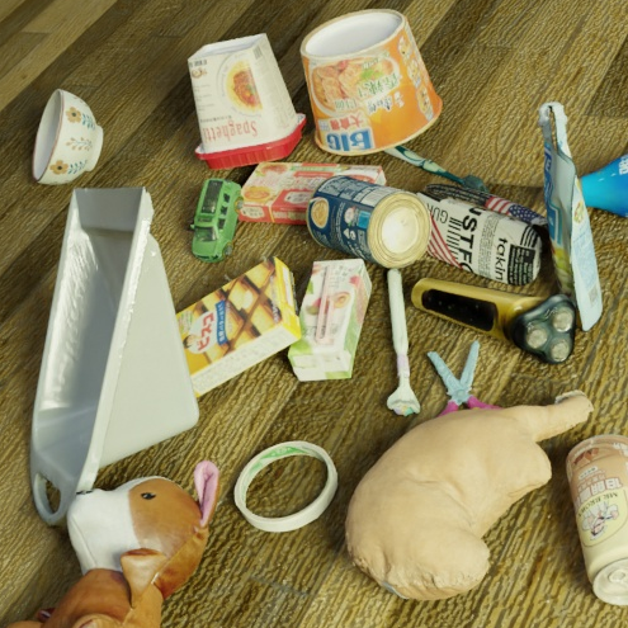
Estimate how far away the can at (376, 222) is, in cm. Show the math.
Edge pixels: (311, 199), (429, 241)
Actual size parallel to the image plane ≈ 12.1 cm
Size in the image = √((429 − 311)² + (241 − 199)²) = 125 px
Focal length ≈ 1160 px
Depth = focal length × actual size / size in the image = 1160 × 12.1 / 125 = 112.3 cm
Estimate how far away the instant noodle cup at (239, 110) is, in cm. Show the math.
Edge pixels: (246, 36), (246, 165)
Actual size parallel to the image plane ≈ 14.5 cm
Size in the image = 165 − 36 = 129 px
Depth = focal length × actual size / size in the image = 1160 × 14.5 / 129 = 130.4 cm
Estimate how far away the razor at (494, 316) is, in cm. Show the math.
Edge pixels: (412, 303), (579, 323)
Actual size parallel to the image plane ≈ 14.9 cm
Size in the image = √((579 − 412)² + (323 − 303)²) = 168 px
Depth = focal length × actual size / size in the image = 1160 × 14.9 / 168 = 102.9 cm
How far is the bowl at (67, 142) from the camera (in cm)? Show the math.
Edge pixels: (58, 88), (58, 184)
Actual size parallel to the image plane ≈ 11.6 cm
Size in the image = 184 − 88 = 96 px
Depth = focal length × actual size / size in the image = 1160 × 11.6 / 96 = 140.2 cm
